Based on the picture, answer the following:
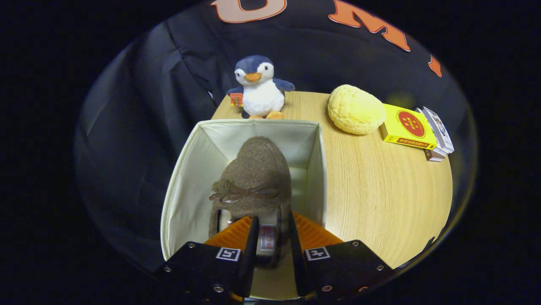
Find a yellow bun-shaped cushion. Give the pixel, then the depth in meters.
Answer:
(355, 109), 0.271 meters

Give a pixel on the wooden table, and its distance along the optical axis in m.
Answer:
(380, 190), 0.269 m

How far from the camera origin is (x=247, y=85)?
0.304 meters

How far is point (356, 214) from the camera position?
25.2 cm

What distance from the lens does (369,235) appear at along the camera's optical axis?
8.55 inches

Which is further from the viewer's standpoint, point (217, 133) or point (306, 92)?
point (306, 92)

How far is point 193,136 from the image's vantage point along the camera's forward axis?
7.15 inches

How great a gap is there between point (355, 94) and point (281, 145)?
0.264 meters

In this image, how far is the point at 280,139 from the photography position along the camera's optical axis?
0.207m

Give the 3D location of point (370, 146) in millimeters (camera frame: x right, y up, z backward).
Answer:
(280, 39, -332)

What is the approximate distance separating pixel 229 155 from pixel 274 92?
222 millimetres

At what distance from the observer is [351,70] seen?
370 millimetres

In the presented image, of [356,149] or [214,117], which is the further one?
[214,117]

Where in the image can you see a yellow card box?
(406, 126)

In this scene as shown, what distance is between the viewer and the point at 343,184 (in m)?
0.293

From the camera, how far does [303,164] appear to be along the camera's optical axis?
0.270m

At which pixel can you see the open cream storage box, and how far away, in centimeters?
(186, 190), 16.4 centimeters

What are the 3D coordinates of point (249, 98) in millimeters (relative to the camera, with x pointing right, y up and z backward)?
(-66, 184, -336)

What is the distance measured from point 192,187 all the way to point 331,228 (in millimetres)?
285

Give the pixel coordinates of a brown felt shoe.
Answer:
[255,173]

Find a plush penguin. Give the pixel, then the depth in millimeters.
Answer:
(260, 86), 308 millimeters

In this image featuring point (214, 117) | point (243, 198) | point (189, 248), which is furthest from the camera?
point (214, 117)

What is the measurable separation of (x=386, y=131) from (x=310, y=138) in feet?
1.033
